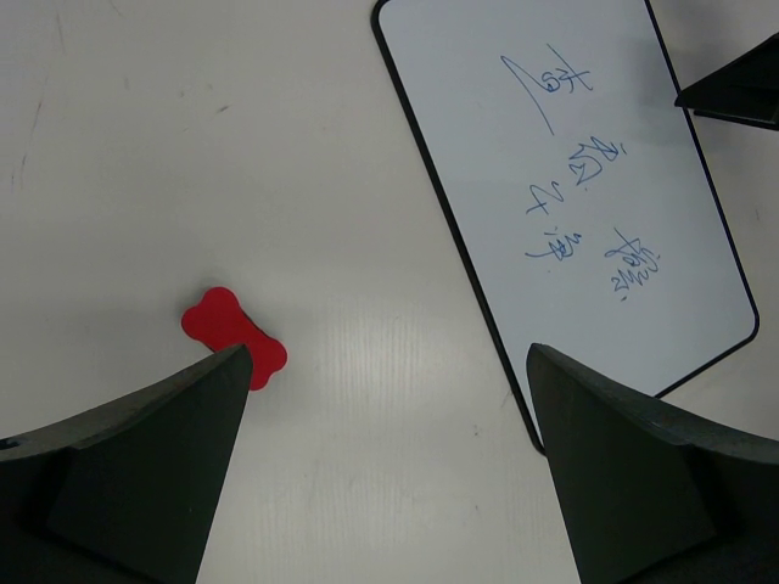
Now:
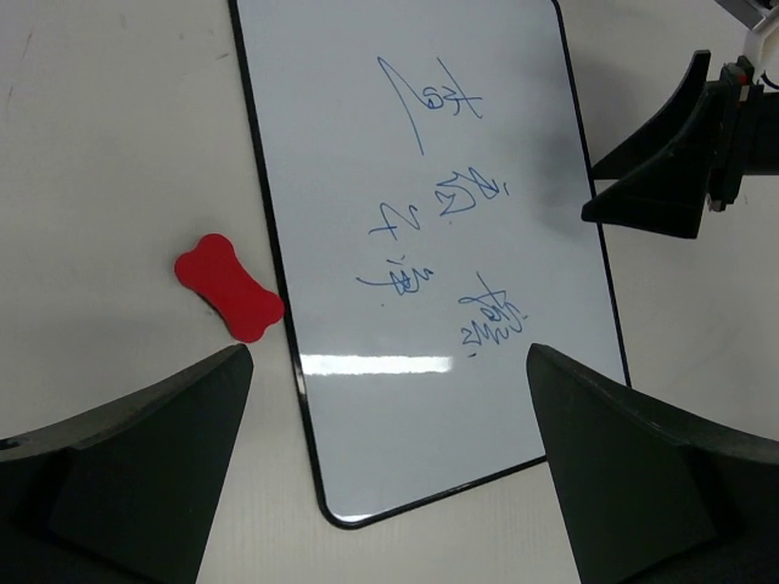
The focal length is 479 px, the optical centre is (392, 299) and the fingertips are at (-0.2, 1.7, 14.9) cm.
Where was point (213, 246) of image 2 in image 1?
[217, 299]
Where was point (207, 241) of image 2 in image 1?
[211, 295]
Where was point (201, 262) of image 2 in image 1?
[206, 315]
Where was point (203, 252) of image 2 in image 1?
[208, 305]
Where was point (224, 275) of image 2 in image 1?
[228, 326]
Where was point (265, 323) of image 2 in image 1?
[271, 369]
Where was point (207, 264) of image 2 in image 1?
[212, 317]
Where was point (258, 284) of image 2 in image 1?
[263, 331]
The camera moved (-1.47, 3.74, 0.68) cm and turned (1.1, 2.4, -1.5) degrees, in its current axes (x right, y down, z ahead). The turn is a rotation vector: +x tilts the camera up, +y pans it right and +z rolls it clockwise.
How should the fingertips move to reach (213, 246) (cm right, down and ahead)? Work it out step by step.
Match in image 1: (217, 299)
Lens distortion: small
Corrected for the turn = (217, 299) rotated by (-1.1, -2.4, 1.5) degrees = (194, 303)
Parallax in y = 303 − 246 = 57 px
Pixels from centre = 303 − 299 = 4 px
Depth = (focal length × move down − pixels from centre × move ahead) / parallax = (479 × 3.74 − 4 × 0.68) / 57 = (1791.46 − 2.72) / 57 = 1788.74 / 57 = 31.4 cm
Right of the camera = (x − centre x) × depth / focal length = (213 − 392) × 31.4 / 479 = -11.7 cm
Down from the camera = (y − centre y) × depth / focal length = (246 − 299) × 31.4 / 479 = -3.5 cm
From the fingertips = (right, down, depth) − fingertips = (-11.7, -3.5, 31.4) − (-0.2, 1.7, 14.9) = (-11.5, -5.2, 16.5) cm
Between the fingers? no
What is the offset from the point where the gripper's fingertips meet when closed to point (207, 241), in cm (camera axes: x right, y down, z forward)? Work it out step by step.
Match in image 1: (211, 295)
Lens distortion: small
Corrected for the turn = (211, 295) rotated by (-1.1, -2.4, 1.5) degrees = (188, 299)
Parallax in y = 299 − 241 = 58 px
Pixels from centre = 299 − 299 = 0 px
Depth = (focal length × move down − pixels from centre × move ahead) / parallax = (479 × 3.74 − 0 × 0.68) / 58 = (1791.46 − 0) / 58 = 1791.46 / 58 = 30.9 cm
Right of the camera = (x − centre x) × depth / focal length = (207 − 392) × 30.9 / 479 = -11.9 cm
Down from the camera = (y − centre y) × depth / focal length = (241 − 299) × 30.9 / 479 = -3.7 cm
From the fingertips = (right, down, depth) − fingertips = (-11.9, -3.7, 30.9) − (-0.2, 1.7, 14.9) = (-11.7, -5.4, 16.0) cm
Between the fingers? no
